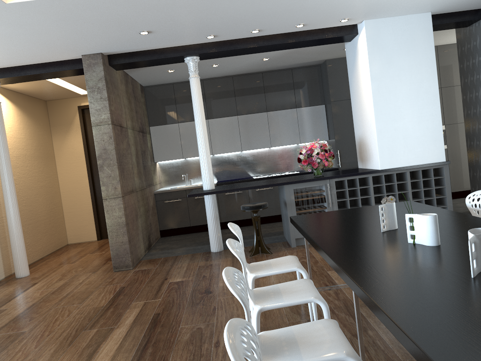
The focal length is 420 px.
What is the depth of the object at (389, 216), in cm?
291.5
